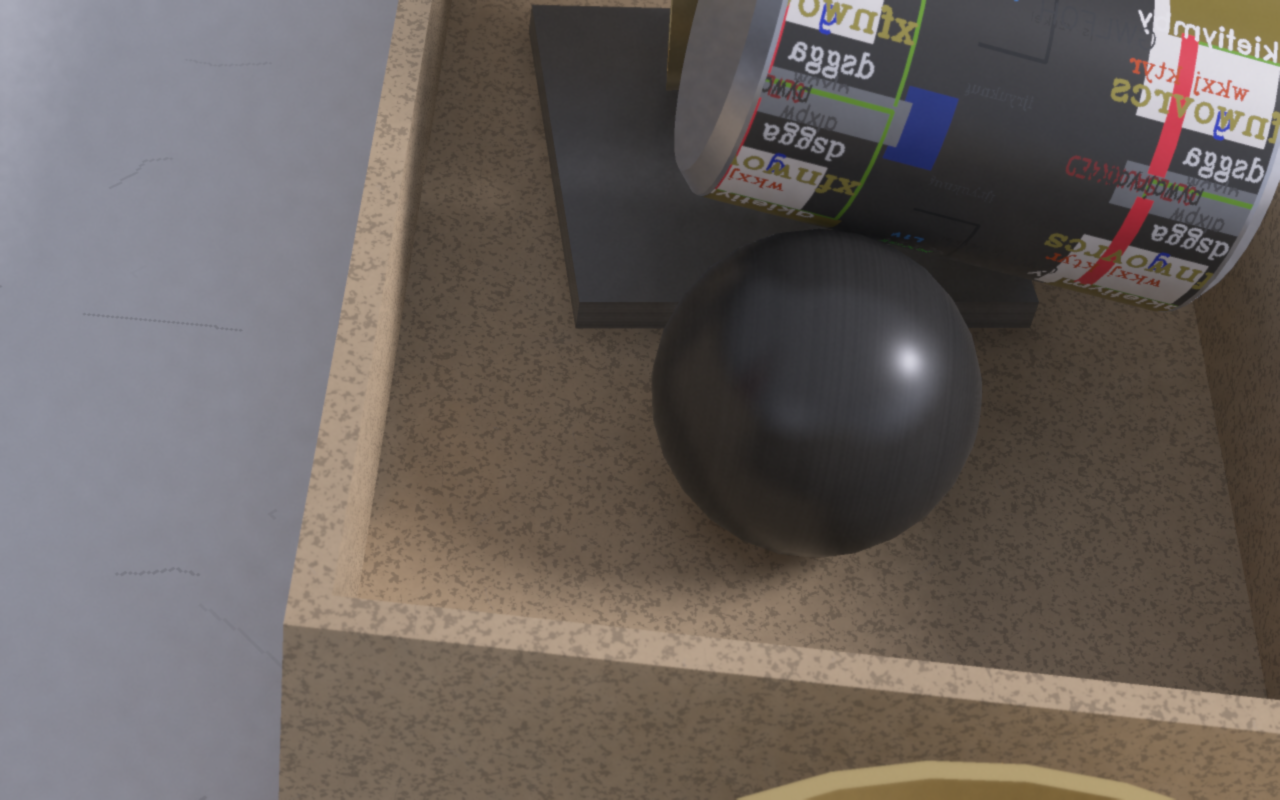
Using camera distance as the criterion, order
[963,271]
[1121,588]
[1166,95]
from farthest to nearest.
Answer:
[963,271], [1121,588], [1166,95]

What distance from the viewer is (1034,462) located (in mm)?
505

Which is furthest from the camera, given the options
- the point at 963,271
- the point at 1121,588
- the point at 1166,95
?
the point at 963,271

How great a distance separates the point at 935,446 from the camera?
0.440 metres

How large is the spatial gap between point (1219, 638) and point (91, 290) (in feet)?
0.840

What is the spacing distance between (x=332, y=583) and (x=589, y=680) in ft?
0.144

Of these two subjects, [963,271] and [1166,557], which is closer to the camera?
[1166,557]

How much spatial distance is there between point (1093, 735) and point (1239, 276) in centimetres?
17.7

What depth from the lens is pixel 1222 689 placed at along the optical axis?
0.467 m

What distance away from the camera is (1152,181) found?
0.441m

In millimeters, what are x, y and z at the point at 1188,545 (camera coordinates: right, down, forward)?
(119, 31, 493)

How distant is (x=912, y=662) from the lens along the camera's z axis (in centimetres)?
37.0

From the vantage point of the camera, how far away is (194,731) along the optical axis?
432mm

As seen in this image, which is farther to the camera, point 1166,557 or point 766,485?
point 1166,557

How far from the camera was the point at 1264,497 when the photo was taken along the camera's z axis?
483 mm

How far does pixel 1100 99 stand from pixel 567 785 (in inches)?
6.50

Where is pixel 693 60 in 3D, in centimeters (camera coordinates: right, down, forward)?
(1.1, -7.1, 47.9)

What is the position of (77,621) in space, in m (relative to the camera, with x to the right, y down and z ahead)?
(-0.110, 0.043, 0.445)

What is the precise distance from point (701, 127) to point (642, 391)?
0.075 m

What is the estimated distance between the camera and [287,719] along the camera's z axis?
1.237ft

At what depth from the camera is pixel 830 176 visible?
0.441m

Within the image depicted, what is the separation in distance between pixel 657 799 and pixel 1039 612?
11.9 centimetres

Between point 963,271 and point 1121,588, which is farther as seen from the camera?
point 963,271
